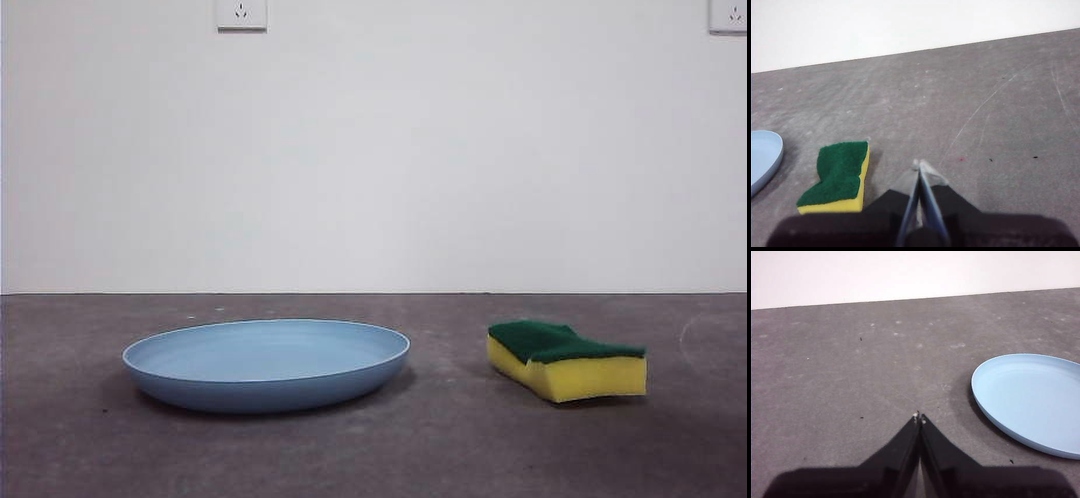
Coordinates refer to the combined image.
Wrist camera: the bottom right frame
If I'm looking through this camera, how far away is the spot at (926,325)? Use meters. 0.575
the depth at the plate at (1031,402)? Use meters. 0.319
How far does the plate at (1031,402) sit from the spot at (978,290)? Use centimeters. 59.3
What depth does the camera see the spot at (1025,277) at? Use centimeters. 82.0
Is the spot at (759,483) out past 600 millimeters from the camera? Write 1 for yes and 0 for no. 0
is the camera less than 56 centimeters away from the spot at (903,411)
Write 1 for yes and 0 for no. 1
